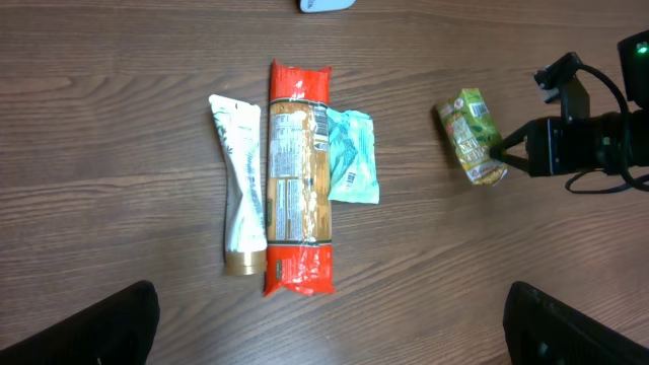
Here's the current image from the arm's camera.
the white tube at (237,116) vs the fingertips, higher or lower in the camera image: Higher
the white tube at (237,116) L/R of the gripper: Left
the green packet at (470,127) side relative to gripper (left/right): Right
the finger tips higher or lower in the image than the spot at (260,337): Higher
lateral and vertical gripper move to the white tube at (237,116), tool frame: Left: 10.6 cm, down: 3.0 cm
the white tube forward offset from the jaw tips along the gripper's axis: 32.3 cm
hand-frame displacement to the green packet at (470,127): Right: 20.6 cm, down: 6.2 cm, forward: 38.6 cm
